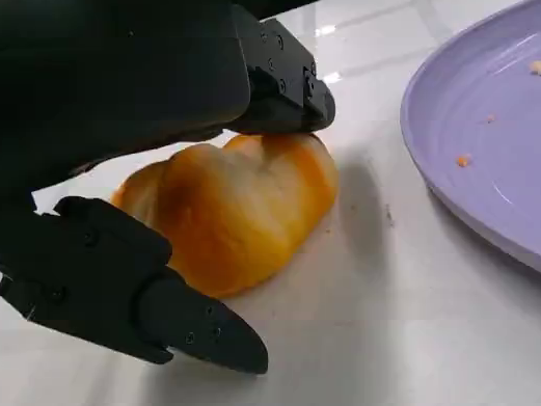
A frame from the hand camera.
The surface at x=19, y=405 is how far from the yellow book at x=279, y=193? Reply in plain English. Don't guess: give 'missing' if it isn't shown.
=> missing
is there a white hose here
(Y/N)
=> N
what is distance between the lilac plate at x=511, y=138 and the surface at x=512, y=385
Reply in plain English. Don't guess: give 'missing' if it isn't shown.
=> Roughly 100 mm in a straight line.
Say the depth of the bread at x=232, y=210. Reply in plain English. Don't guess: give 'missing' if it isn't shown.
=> 135 mm or so.
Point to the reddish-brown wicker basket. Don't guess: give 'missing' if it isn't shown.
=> missing
